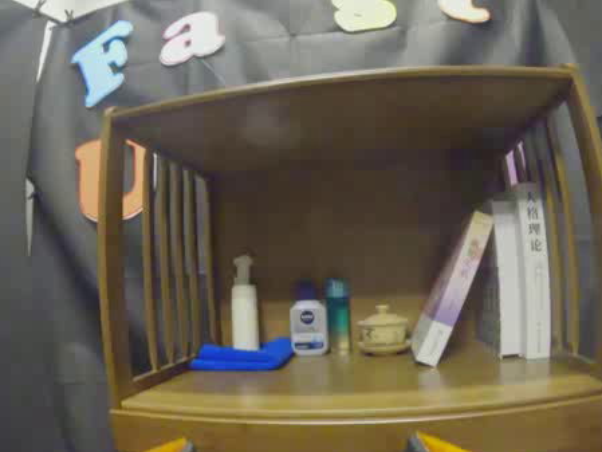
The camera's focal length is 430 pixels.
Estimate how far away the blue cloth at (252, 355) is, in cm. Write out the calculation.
Real size ≈ 15.6 cm
Edges: (190, 362), (291, 352)
Apparent size = √((291 − 190)² + (362 − 352)²) = 101 px
Depth = focal length × real size / apparent size = 430 × 15.6 / 101 = 66.4 cm
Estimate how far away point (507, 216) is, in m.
0.552
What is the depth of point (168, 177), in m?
0.635
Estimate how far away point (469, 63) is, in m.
1.071
